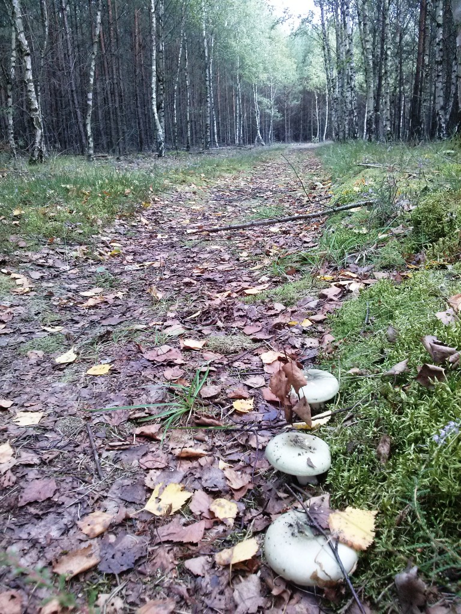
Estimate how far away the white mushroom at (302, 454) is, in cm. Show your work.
Edges: (265, 447), (331, 463)
Actual size ≈ 8.2 cm
Size in the image = √((331 − 265)² + (463 − 447)²) = 68 px
Focal length ≈ 450 px
Distance = focal length × actual size ÷ size in the image = 450 × 8.2 ÷ 68 = 54.3 cm
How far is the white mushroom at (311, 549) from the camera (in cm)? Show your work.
Edges: (269, 526), (341, 580)
Actual size ≈ 9.1 cm
Size in the image = √((341 − 269)² + (580 − 526)²) = 90 px
Distance = focal length × actual size ÷ size in the image = 450 × 9.1 ÷ 90 = 45.5 cm
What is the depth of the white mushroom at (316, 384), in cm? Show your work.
Edges: (299, 389), (339, 389)
Actual size ≈ 5.7 cm
Size in the image = 339 − 299 = 40 px
Distance = focal length × actual size ÷ size in the image = 450 × 5.7 ÷ 40 = 64.1 cm
